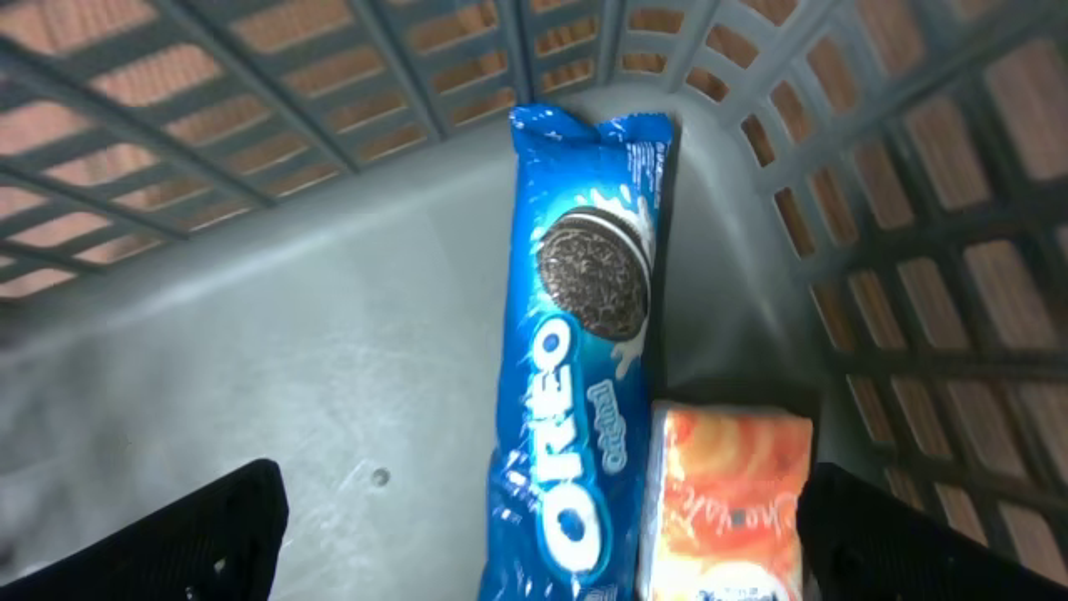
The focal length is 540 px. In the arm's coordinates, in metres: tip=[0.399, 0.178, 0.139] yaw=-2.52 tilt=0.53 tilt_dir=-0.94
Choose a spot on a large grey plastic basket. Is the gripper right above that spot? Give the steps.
Large grey plastic basket: pixel (284, 336)
Going straight down, the gripper lands at: (535, 417)
Offset right in the picture ~ -0.103 m
Offset up in the picture ~ 0.027 m
Picture right, in the arm's axes = (cos(yaw), sin(yaw)) = (cos(-2.52), sin(-2.52)) = (-0.813, -0.582)
Picture up, in the arm's axes = (-sin(yaw), cos(yaw)) = (0.582, -0.813)
Move = offset right * picture right + offset up * picture up = -0.103 * (-0.813, -0.582) + 0.027 * (0.582, -0.813) = (0.099, 0.038) m
New position = tip + move = (0.399, 0.178) + (0.099, 0.038) = (0.498, 0.216) m
Distance to move = sqrt(0.099**2 + 0.038**2) = 0.106 m
Lined up (within 0.02 m)? 0.106 >= 0.02, so no
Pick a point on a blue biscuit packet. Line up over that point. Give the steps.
Blue biscuit packet: pixel (564, 486)
Going straight down, the gripper lands at: (535, 417)
Offset right in the picture ~ 0.010 m
Offset up in the picture ~ -0.023 m
Picture right, in the arm's axes = (cos(yaw), sin(yaw)) = (cos(-2.52), sin(-2.52)) = (-0.813, -0.582)
Picture up, in the arm's axes = (-sin(yaw), cos(yaw)) = (0.582, -0.813)
Move = offset right * picture right + offset up * picture up = 0.010 * (-0.813, -0.582) + (-0.023) * (0.582, -0.813) = (-0.022, 0.013) m
New position = tip + move = (0.399, 0.178) + (-0.022, 0.013) = (0.377, 0.191) m
Distance to move = sqrt((-0.022)**2 + 0.013**2) = 0.026 m
Lined up already (within 0.02 m)? 0.026 >= 0.02, so no
